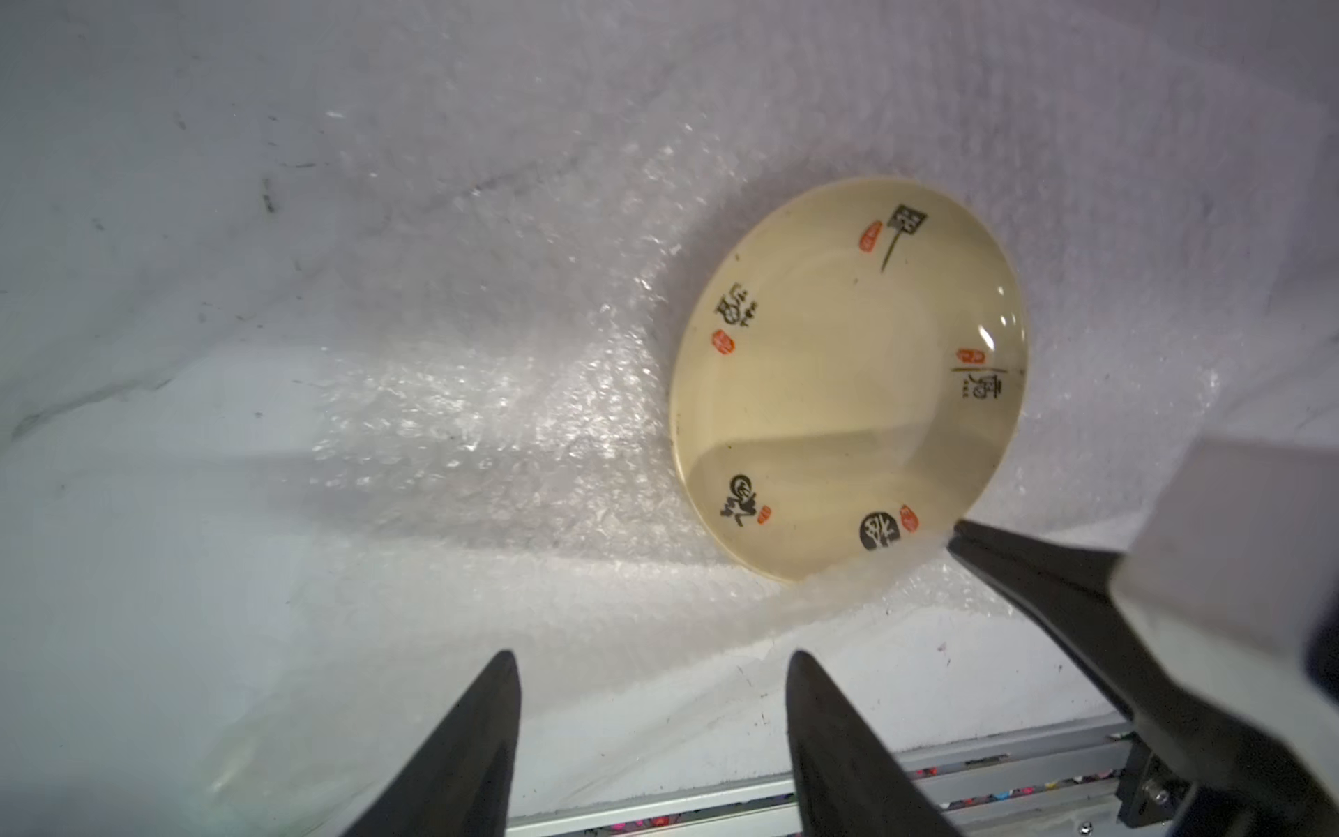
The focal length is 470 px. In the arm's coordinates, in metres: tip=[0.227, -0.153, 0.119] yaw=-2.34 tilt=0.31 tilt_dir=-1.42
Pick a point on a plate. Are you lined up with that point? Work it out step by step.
Plate: at (848, 376)
Where the gripper would land: (615, 486)
Error right in the image ~ 0.100 m
Error up in the image ~ 0.039 m
Image right, in the arm's axes = (cos(yaw), sin(yaw)) = (cos(-2.34), sin(-2.34)) = (-0.696, -0.718)
Image up, in the arm's axes = (-sin(yaw), cos(yaw)) = (0.718, -0.696)
Move = error right * image right + error up * image up = 0.100 * (-0.696, -0.718) + 0.039 * (0.718, -0.696) = (-0.042, -0.099) m
Goal = tip + move = (0.227, -0.153) + (-0.042, -0.099) = (0.185, -0.252) m
Distance to move = sqrt((-0.042)**2 + (-0.099)**2) = 0.108 m
Lined up (within 0.02 m)? 0.108 >= 0.02, so no
